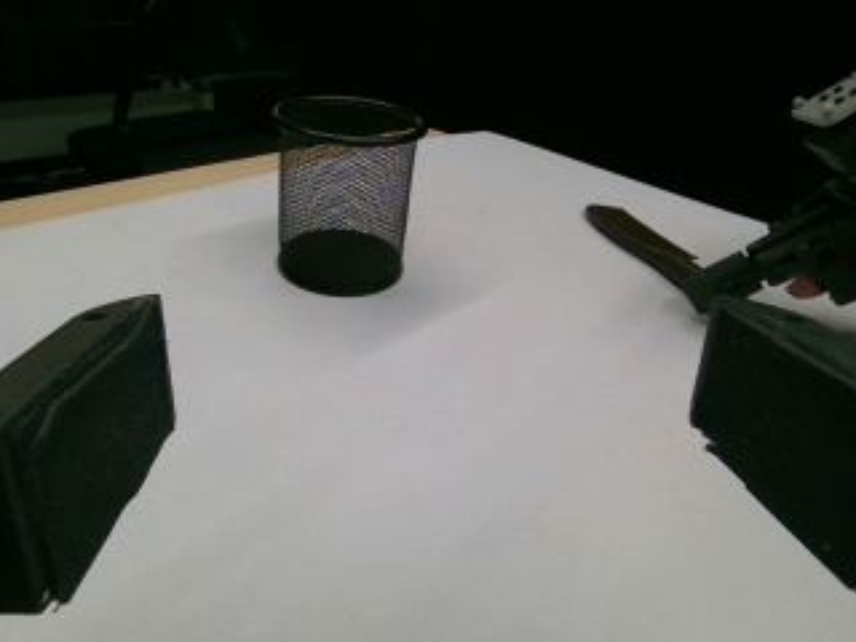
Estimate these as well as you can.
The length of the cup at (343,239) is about 0.129 m.
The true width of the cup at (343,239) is 0.075 m.
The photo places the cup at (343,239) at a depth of 0.337 m.
